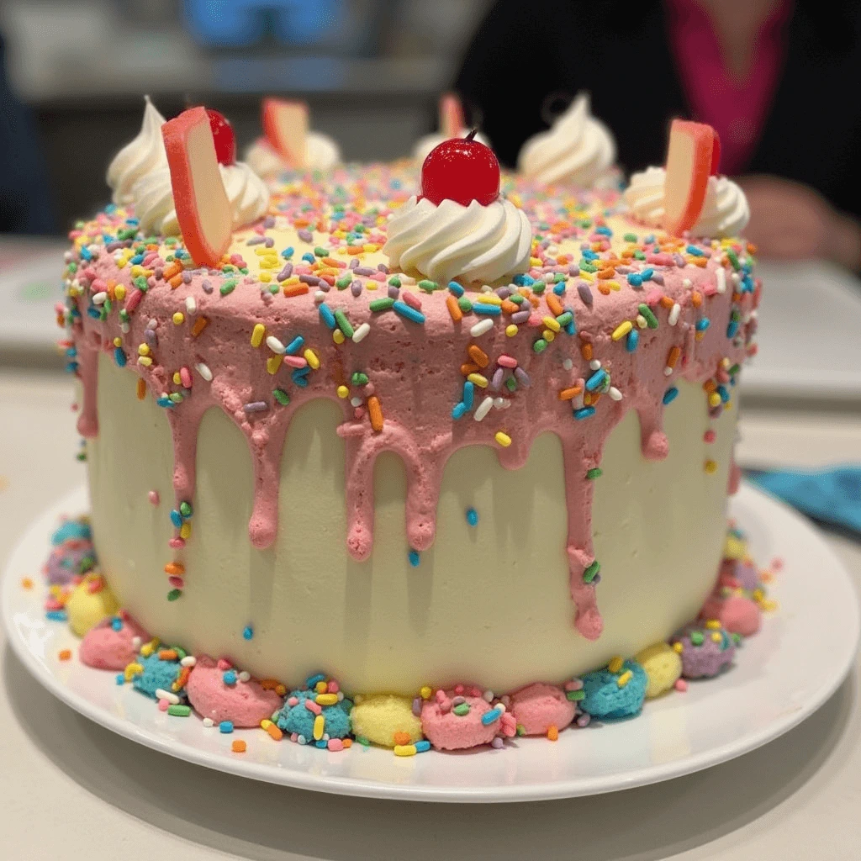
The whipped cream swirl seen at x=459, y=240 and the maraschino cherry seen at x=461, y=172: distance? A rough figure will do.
2cm
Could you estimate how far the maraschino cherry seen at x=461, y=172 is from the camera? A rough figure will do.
43cm
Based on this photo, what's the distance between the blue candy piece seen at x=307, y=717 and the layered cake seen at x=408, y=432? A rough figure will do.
9cm
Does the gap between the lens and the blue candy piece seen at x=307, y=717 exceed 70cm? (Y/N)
N
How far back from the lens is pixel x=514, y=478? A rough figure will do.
43cm
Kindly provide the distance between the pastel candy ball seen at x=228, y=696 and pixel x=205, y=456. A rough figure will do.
7cm
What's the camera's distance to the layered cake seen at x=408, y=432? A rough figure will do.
42cm
